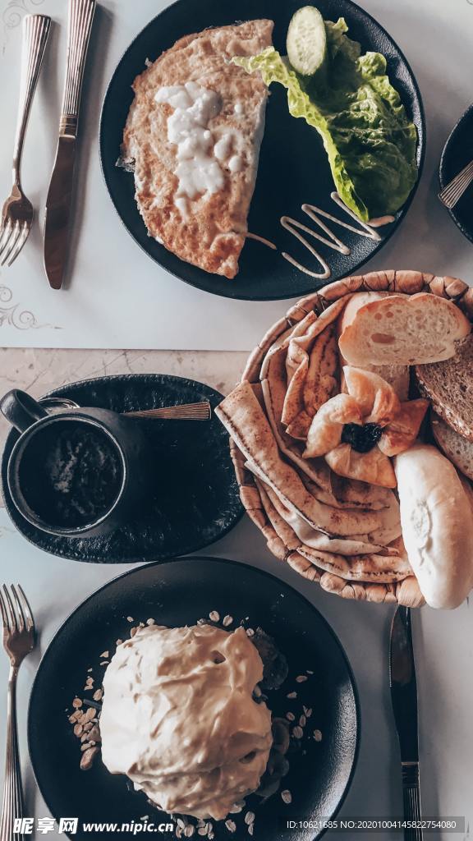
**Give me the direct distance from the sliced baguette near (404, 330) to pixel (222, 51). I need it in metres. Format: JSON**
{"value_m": 0.315}

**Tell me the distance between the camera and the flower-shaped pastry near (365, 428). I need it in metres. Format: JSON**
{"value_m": 0.740}

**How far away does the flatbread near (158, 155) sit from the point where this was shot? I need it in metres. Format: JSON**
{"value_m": 0.853}

